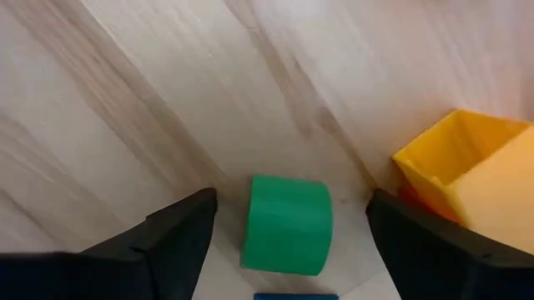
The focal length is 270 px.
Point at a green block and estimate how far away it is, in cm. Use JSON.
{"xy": [288, 224], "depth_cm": 8.9}
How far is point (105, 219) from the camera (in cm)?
10.3
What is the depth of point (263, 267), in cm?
9.4
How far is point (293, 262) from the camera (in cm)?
9.2
